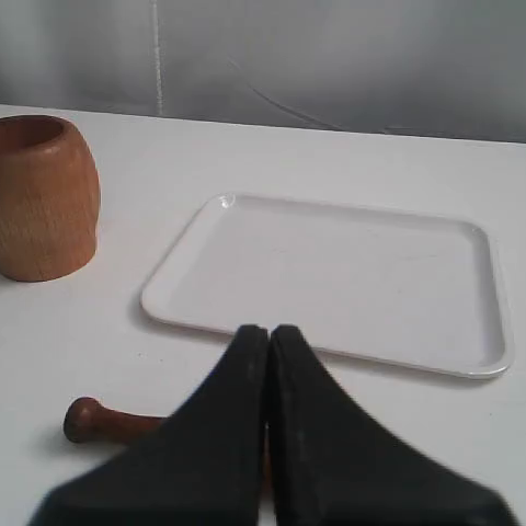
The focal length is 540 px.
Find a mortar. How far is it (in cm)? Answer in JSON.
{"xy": [23, 198], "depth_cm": 38.7}
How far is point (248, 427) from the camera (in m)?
0.075
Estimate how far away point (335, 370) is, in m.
0.359
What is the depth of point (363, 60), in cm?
75.1
